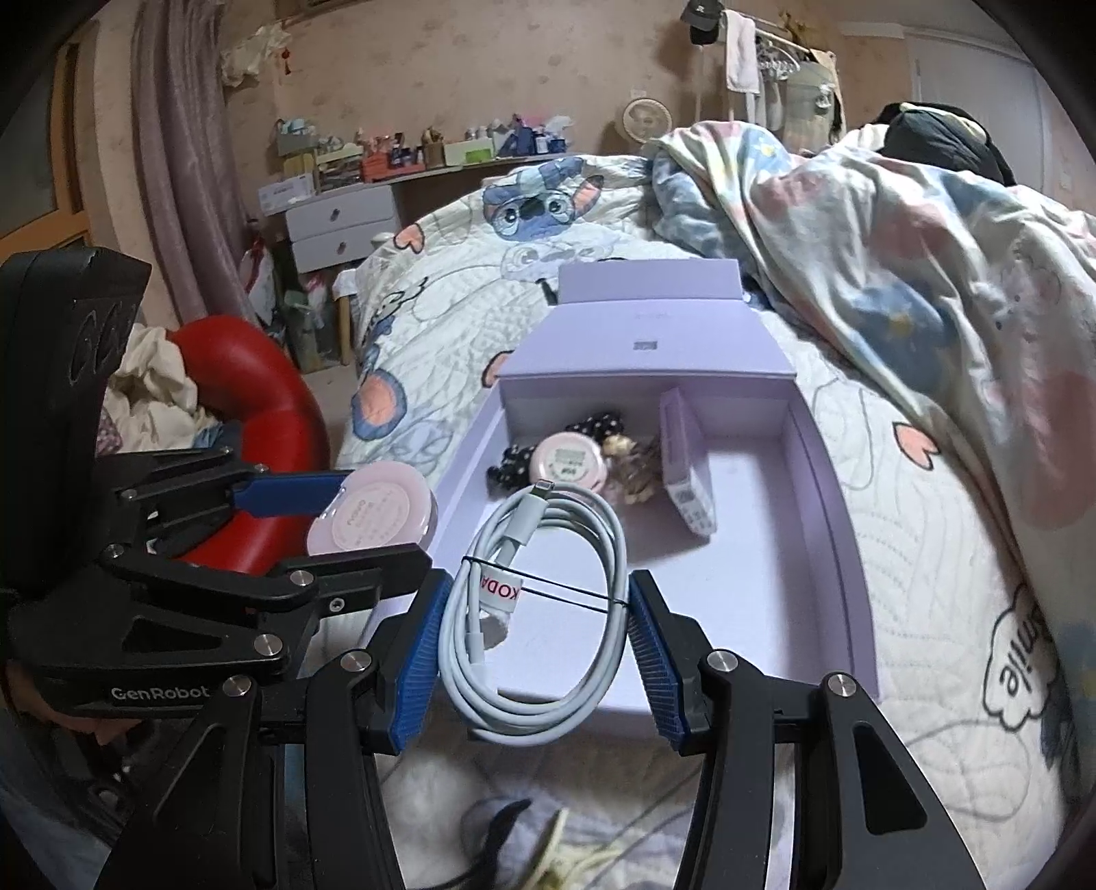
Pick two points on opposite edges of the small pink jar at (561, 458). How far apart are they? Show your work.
Real size ≈ 4.8 cm
Edges: (533, 453), (606, 466)
Apparent size = √((606 - 533)² + (466 - 453)²) = 74 px
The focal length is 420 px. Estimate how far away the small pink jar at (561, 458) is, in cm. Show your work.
Distance from the camera = focal length · real size / apparent size = 420 · 4.8 / 74 = 27.2 cm
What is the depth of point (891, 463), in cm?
24.6
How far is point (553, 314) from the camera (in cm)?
44.3
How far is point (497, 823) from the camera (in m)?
0.144
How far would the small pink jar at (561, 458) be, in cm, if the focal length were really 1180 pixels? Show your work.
Distance from the camera = focal length · real size / apparent size = 1180 · 4.8 / 74 = 76.5 cm
